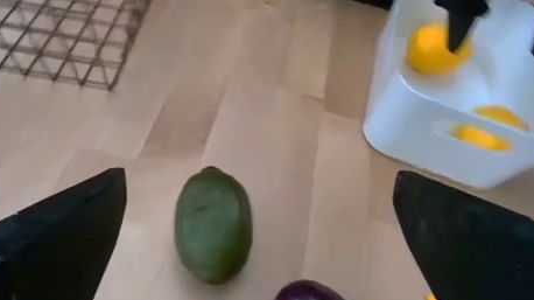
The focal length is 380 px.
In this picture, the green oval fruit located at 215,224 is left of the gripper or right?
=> It's left for the green oval fruit located at 215,224.
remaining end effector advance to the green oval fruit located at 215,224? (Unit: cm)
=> 9.8 cm in the pointing direction.
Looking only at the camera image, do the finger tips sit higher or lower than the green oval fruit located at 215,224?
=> In the camera image, the finger tips appear higher than the green oval fruit located at 215,224.
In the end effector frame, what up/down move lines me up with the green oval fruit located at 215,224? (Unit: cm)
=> That's 8.2 cm down, gripper frame.
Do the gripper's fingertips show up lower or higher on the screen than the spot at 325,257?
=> The gripper's fingertips are higher in the image.
